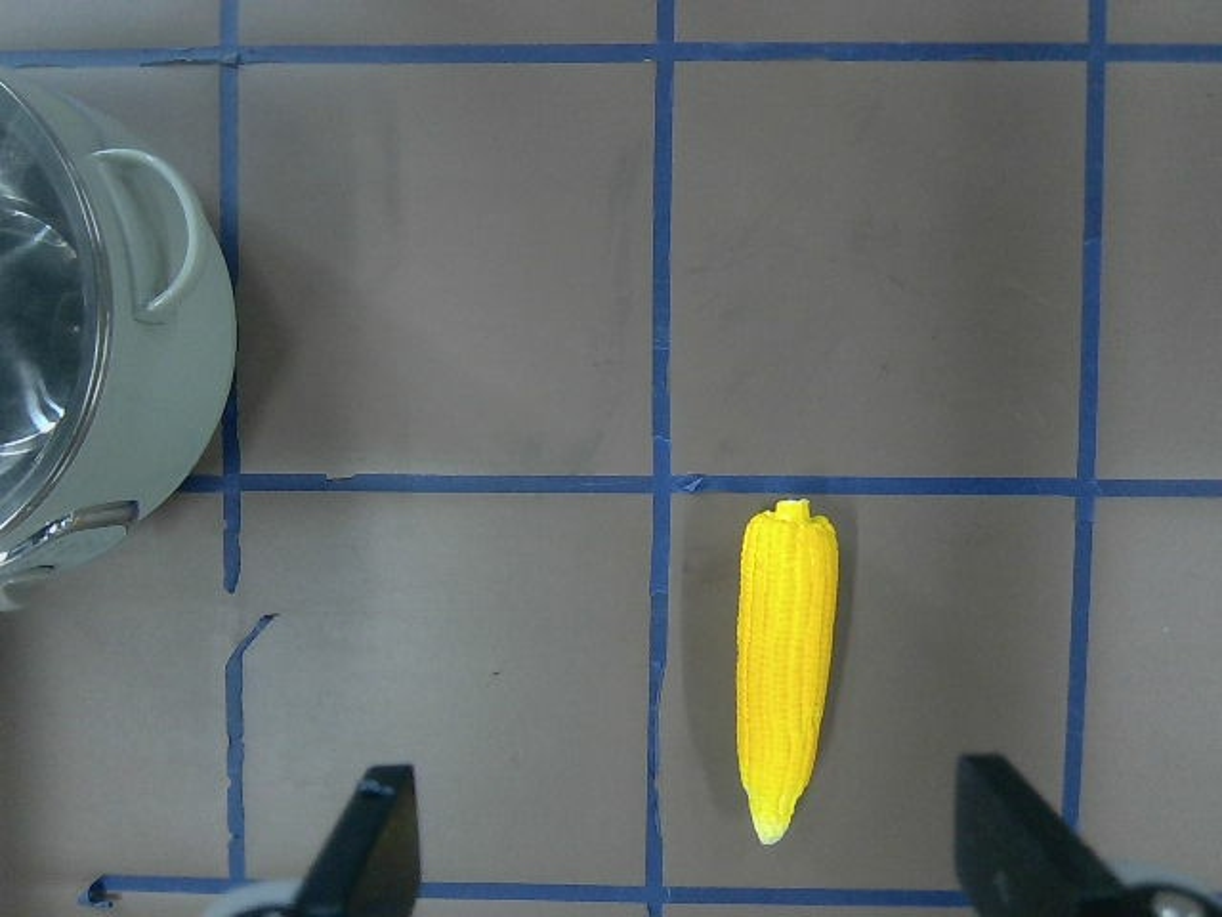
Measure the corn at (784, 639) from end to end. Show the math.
Physical span: about 19.1 cm
Edges: (773, 844), (793, 500)
Apparent span = sqrt((793 - 773)^2 + (844 - 500)^2) = 345 px
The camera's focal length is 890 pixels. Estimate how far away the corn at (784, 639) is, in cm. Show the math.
Depth = focal length * physical span / apparent span = 890 * 19.1 / 345 = 49.3 cm
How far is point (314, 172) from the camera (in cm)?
49.3
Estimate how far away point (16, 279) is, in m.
0.453
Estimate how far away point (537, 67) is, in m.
0.487
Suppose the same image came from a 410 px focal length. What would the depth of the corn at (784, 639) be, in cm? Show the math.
Depth = focal length * physical span / apparent span = 410 * 19.1 / 345 = 22.7 cm
